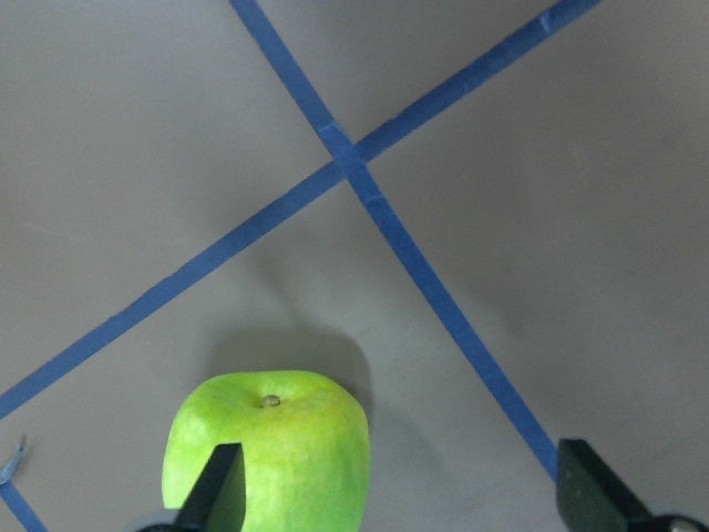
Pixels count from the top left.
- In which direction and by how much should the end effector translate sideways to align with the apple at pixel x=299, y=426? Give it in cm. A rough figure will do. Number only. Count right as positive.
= -3
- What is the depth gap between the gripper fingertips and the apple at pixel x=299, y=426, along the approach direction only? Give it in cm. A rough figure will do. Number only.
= 2
